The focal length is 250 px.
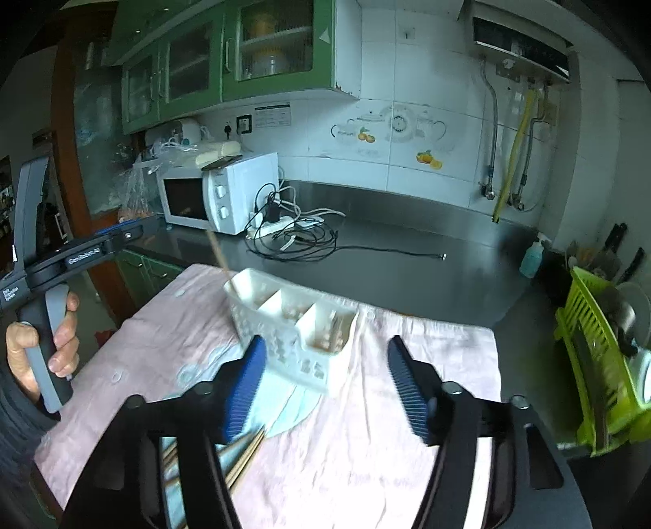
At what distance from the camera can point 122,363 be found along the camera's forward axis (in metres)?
0.360

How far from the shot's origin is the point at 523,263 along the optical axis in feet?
2.248

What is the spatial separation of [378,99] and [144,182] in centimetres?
109.6

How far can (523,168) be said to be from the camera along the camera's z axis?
0.625 meters

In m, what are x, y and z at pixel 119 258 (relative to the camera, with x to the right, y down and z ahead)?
(-1.013, -0.092, 0.928)

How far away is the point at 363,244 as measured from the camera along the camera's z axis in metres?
0.799

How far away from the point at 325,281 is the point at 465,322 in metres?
0.358

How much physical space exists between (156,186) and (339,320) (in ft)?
3.846

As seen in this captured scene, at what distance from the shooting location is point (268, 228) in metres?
0.829

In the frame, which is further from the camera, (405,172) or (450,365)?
(405,172)

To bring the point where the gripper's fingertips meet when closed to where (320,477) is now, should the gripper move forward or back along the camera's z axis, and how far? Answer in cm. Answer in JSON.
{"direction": "forward", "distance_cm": 12.1}

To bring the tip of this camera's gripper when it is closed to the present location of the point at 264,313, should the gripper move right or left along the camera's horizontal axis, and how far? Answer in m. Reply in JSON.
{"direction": "left", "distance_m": 0.077}

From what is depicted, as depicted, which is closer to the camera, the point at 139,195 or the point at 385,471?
the point at 385,471

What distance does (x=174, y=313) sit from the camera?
49.1cm

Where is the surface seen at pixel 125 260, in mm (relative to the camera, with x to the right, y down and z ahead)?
(-931, -78, 901)

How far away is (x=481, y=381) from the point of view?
360mm

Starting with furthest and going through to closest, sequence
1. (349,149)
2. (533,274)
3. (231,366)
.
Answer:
(349,149)
(533,274)
(231,366)

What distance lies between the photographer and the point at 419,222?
35.92 inches

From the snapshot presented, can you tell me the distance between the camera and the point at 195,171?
72.7cm

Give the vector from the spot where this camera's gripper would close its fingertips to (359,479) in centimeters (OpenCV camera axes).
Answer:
(4.5, 22.9, 11.8)

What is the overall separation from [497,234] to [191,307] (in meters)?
1.054

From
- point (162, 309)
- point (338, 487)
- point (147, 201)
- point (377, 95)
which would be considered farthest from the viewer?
point (147, 201)

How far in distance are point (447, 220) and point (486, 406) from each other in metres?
0.939

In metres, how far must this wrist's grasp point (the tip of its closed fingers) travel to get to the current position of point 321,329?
0.224

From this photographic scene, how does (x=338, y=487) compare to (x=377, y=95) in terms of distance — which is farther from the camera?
(x=377, y=95)

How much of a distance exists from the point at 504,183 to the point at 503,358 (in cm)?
65.6

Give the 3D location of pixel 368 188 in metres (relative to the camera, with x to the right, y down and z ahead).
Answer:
(0.174, -0.348, 0.933)
